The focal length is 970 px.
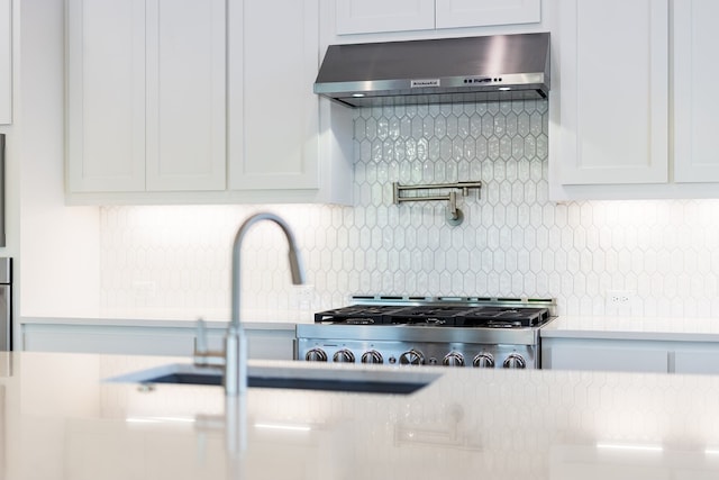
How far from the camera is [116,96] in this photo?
451 cm

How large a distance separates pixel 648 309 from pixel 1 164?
9.59 feet

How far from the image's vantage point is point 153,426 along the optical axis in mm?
1700

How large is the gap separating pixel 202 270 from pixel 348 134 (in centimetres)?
99

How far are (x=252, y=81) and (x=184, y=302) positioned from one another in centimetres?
118

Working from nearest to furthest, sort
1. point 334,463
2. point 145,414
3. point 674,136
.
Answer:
point 334,463, point 145,414, point 674,136

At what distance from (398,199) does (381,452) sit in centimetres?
304

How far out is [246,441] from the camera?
1557 mm

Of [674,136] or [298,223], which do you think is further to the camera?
[298,223]

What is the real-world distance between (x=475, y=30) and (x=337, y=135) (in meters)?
0.75

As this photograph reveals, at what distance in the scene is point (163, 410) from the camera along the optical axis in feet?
6.06

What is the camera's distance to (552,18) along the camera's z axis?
3.96 metres

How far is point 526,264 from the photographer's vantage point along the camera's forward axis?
4.33 meters

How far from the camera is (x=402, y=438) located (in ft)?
5.17

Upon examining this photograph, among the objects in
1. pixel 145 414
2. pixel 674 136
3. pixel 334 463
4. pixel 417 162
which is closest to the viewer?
pixel 334 463

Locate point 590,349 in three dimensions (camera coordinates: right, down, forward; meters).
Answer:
(0.87, 0.41, 3.66)

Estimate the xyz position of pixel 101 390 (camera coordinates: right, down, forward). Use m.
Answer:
(-0.56, 0.33, 2.12)

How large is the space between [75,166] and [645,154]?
2570 millimetres

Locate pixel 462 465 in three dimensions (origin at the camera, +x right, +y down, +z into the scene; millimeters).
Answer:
(146, 321, 1385)

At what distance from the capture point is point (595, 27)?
3869mm

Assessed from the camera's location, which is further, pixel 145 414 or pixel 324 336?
pixel 324 336

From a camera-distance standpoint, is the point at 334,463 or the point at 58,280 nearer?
the point at 334,463

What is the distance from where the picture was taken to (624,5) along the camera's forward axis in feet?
12.6
